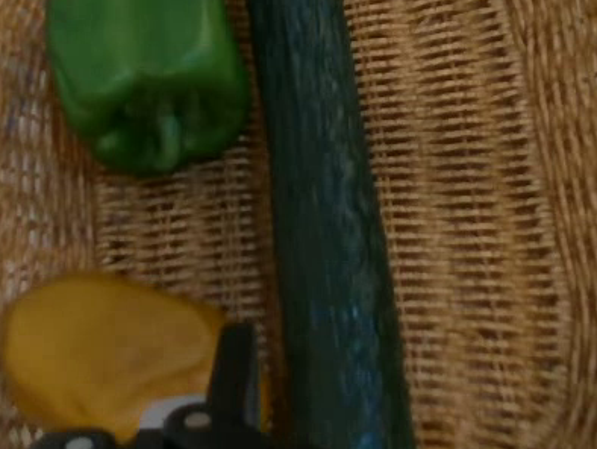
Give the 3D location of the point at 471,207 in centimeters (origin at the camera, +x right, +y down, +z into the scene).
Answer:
(6.5, -0.7, 34.6)

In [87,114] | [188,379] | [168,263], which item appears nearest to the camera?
[188,379]

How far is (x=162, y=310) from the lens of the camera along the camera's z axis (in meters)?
0.291

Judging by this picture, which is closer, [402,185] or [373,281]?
[373,281]

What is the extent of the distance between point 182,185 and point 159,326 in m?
0.085

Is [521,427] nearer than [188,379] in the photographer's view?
No

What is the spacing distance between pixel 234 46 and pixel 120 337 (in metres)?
0.107

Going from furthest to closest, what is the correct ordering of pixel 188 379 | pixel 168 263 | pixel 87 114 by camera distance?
pixel 168 263 > pixel 87 114 > pixel 188 379

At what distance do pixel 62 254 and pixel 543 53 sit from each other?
0.200 m

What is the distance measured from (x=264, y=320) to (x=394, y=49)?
12.2 cm

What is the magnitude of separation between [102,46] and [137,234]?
7.8cm

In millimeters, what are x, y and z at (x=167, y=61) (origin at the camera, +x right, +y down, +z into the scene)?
(-44, -55, 306)

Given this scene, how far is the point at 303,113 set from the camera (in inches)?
12.31

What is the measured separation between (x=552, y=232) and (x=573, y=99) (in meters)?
0.052

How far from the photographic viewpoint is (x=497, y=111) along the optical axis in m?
0.356

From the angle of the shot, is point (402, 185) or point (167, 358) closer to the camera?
point (167, 358)

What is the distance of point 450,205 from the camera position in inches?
13.64

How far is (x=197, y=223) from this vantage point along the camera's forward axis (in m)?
0.353

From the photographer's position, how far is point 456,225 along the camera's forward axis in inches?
13.51

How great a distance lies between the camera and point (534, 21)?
361 millimetres

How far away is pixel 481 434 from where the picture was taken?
320 millimetres

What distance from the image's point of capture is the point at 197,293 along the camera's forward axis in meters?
0.343

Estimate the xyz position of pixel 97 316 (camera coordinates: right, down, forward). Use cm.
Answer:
(-6.3, 2.9, 28.9)
